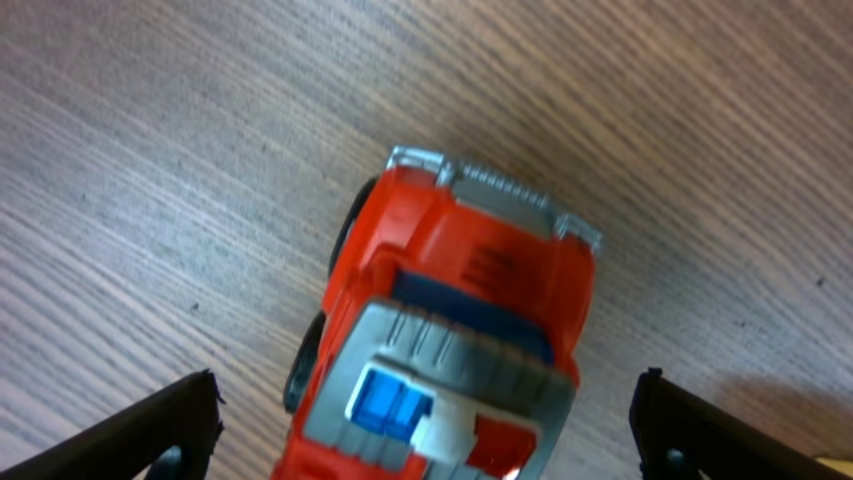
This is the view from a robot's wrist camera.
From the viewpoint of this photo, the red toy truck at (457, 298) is 7.9 cm away.
